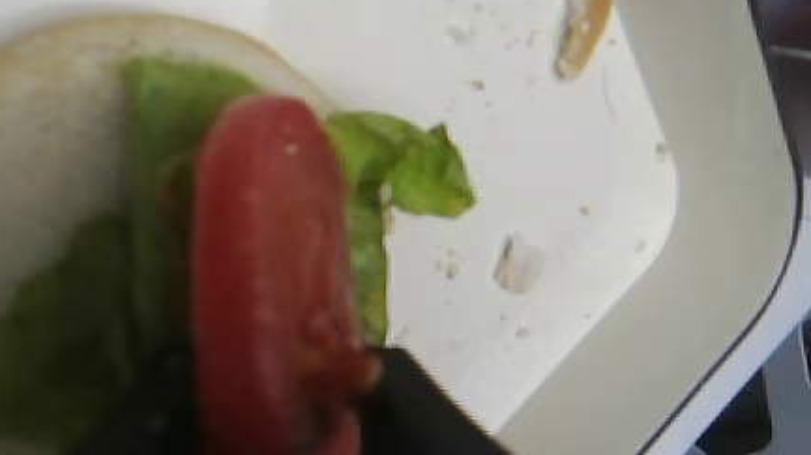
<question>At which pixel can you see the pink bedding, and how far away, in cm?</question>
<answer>I don't see any pink bedding in this image.</answer>
<question>Give a pixel on a tomato slice, and its distance along the optical axis in cm.</question>
<answer><272, 339>, 9.9 centimetres</answer>
